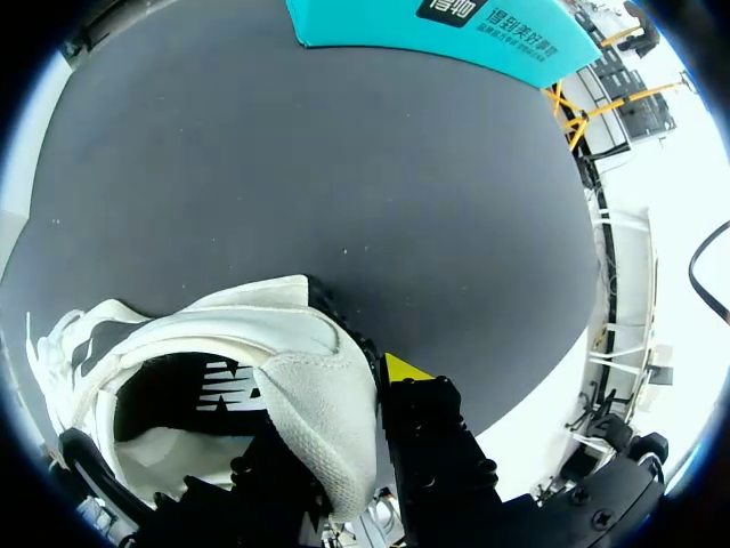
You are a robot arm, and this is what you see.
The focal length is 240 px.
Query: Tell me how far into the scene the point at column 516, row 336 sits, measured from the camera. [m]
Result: 0.199 meters
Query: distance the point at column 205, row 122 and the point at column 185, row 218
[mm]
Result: 75 millimeters
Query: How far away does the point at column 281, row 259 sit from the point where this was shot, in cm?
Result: 14.3 centimeters
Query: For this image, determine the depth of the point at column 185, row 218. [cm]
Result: 12.5 centimeters
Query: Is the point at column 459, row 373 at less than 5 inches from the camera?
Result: no
